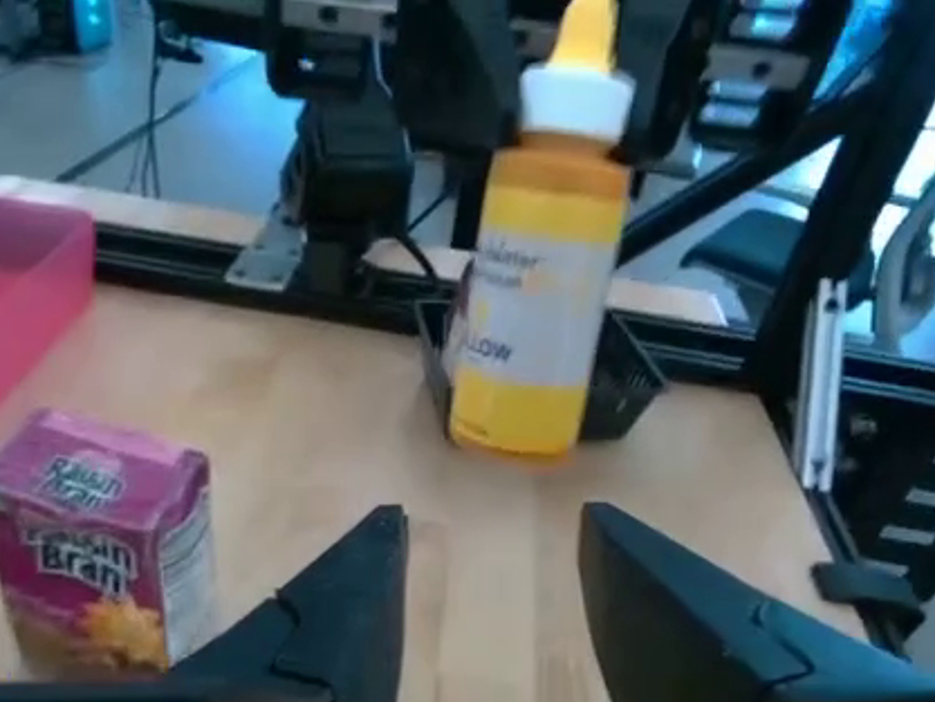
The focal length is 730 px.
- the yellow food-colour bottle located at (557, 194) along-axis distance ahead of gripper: 8.2 centimeters
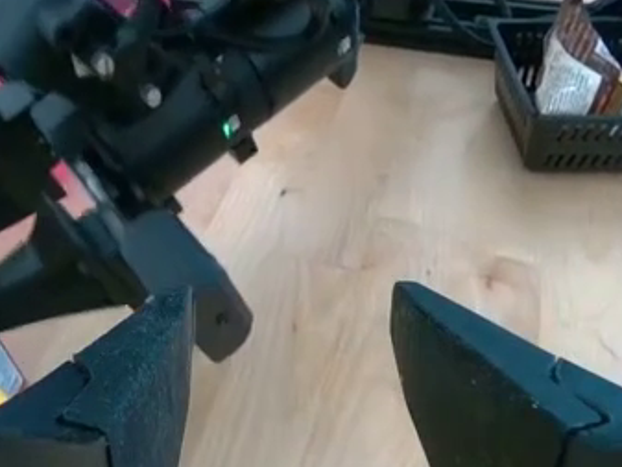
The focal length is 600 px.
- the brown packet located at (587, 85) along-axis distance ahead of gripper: 24.9 centimeters
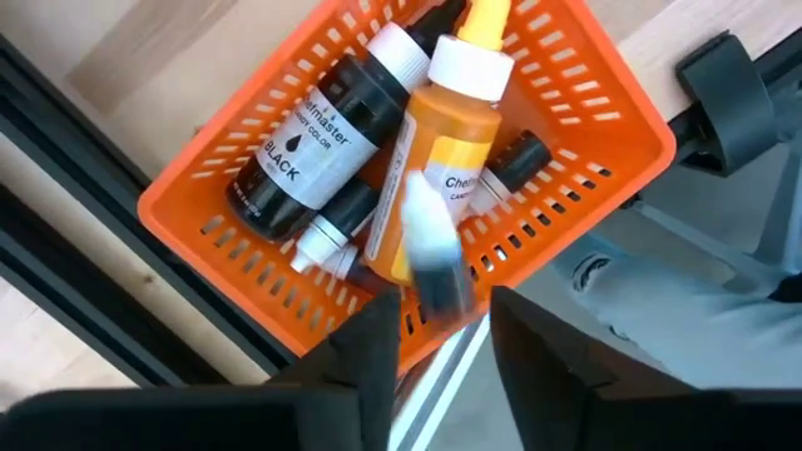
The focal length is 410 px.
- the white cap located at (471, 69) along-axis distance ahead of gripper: 5.4 centimeters
